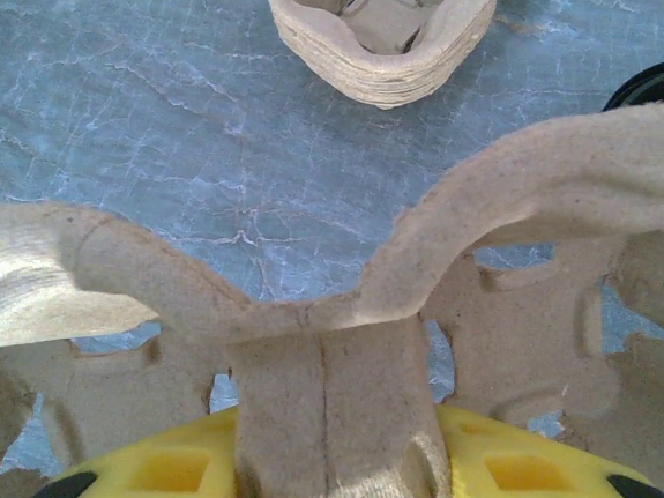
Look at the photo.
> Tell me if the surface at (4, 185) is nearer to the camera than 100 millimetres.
no
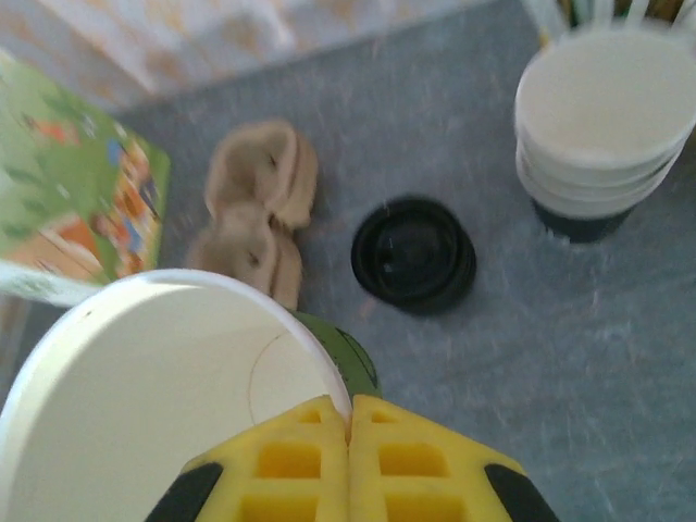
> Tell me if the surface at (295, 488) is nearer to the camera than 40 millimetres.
no
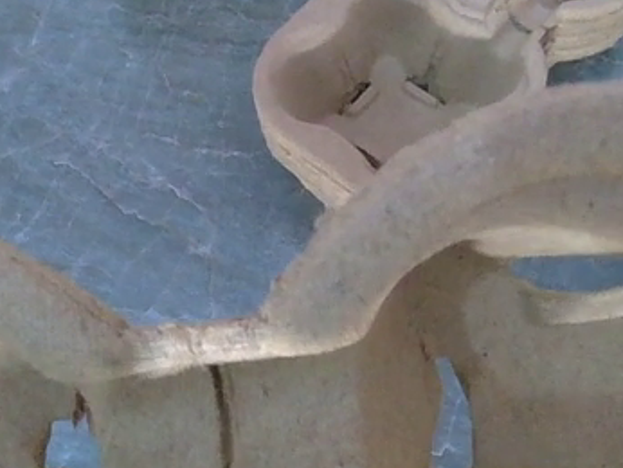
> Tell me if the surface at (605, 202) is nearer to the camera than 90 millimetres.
yes
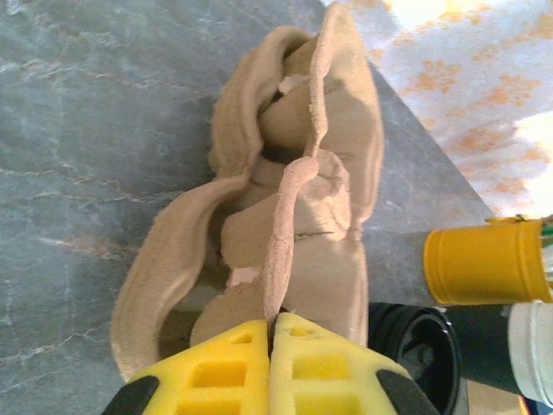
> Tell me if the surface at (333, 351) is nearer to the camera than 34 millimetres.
no
